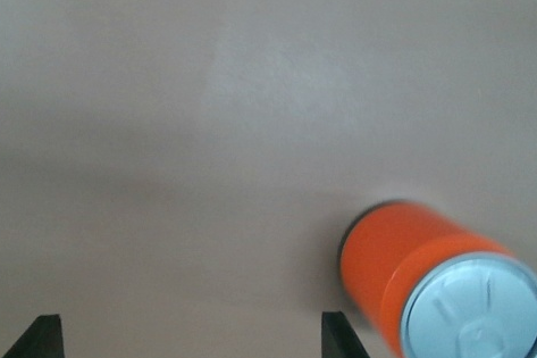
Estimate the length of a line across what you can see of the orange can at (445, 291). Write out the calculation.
Real size ≈ 16.4 cm
Endpoints: (396, 353), (488, 239)
Apparent size = √((488 - 396)² + (353 - 239)²) = 146 px
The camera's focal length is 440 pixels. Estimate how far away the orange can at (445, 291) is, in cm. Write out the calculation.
Depth = focal length · real size / apparent size = 440 · 16.4 / 146 = 49.4 cm
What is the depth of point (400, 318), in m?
0.472
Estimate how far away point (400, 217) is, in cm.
59.1
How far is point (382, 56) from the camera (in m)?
0.623
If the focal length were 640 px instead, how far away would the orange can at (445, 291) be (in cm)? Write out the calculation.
Depth = focal length · real size / apparent size = 640 · 16.4 / 146 = 71.9 cm
